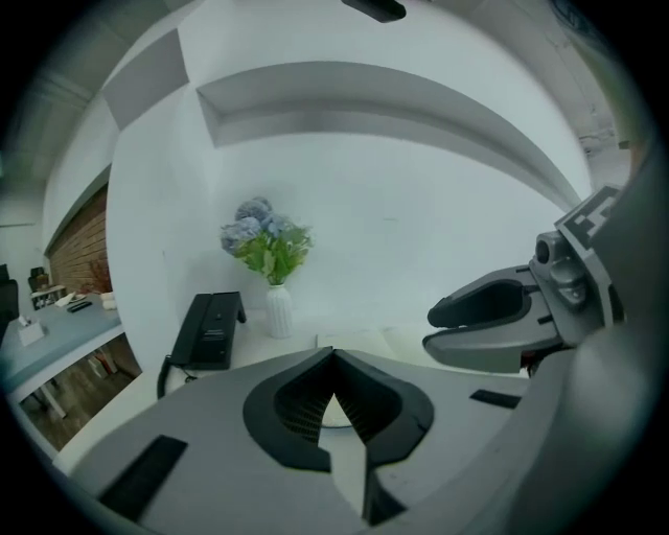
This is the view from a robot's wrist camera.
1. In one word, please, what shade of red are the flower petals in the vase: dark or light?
Blue
2. Quick one: depth of the phone @ (210, 329)? In inches, please. Format: JSON
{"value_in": 10.0}
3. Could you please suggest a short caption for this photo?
Robot gripper facing a white alcove
4. Which one's nearer, the vase @ (278, 311) or the spot at pixel (458, 178)? Format: JSON
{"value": "vase @ (278, 311)"}
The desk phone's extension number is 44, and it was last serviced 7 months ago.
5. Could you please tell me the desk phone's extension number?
Extension 44
6. Tell me the distance from the viewpoint to the spot at pixel (234, 149). In inches, please. Format: JSON
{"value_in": 15.4}
7. Relative to the spot at pixel (203, 348), how far back does the spot at pixel (469, 208) sit? In inches, please. Format: JSON
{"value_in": 10.3}
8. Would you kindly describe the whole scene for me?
A wide-angle view shows grey and black gripper parts in front of a white surface with a black desk phone and a vase of flowers. The wall behind is white with a recessed area. On the left, another part of the room has a table, a brick-patterned wall and a wooden-looking floor.
